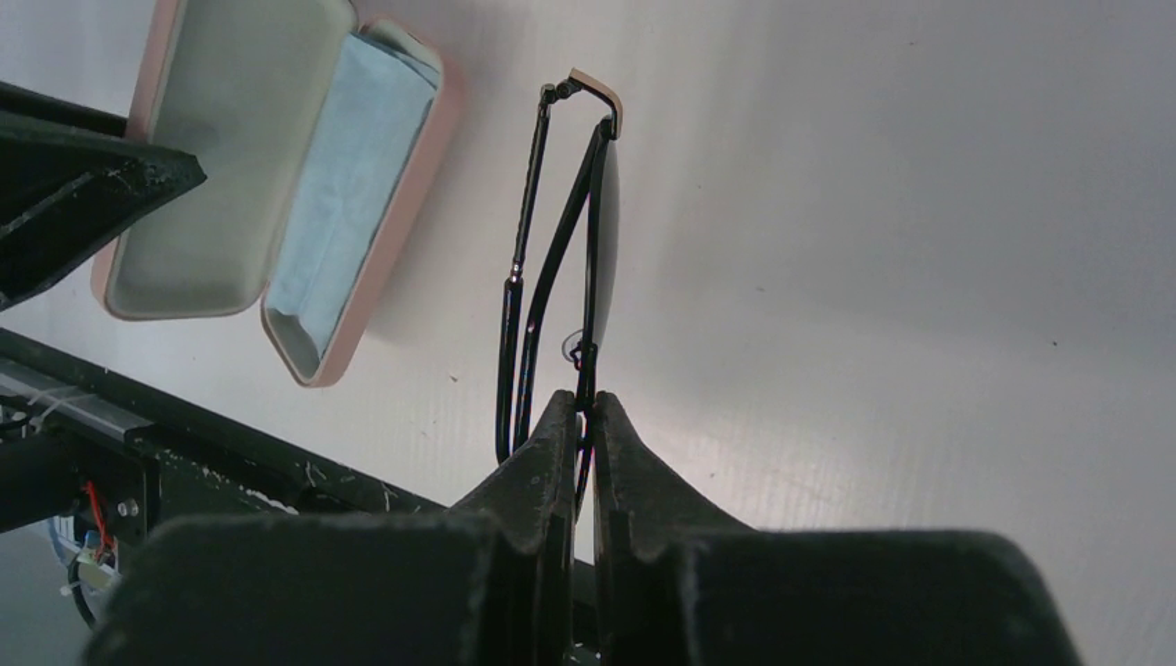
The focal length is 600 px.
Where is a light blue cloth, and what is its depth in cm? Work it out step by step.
Pixel: (382, 93)
Edge pixels: (293, 315), (396, 52)
Span in the image = √((396 - 293)² + (315 - 52)²) = 282 px
Actual span ≈ 13.1 cm
Depth = focal length · actual span / span in the image = 600 · 13.1 / 282 = 27.9 cm
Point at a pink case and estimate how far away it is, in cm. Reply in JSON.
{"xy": [443, 117], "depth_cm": 24.0}
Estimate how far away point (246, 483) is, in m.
0.378
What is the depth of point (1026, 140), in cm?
18.4
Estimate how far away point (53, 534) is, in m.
0.491
